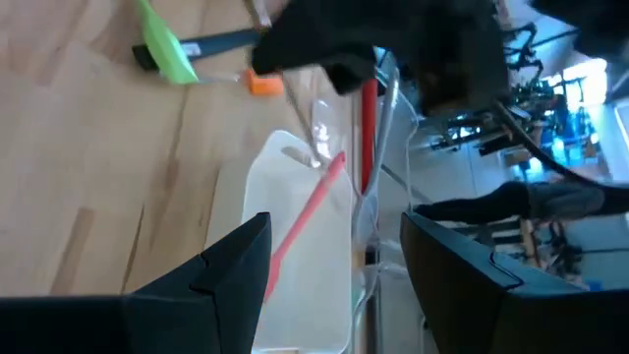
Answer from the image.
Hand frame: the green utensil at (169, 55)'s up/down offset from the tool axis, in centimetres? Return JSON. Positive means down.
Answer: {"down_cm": -5.5}
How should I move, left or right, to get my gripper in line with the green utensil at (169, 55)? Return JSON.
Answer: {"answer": "left"}
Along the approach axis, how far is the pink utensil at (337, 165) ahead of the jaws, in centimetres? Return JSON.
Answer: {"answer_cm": 25.0}
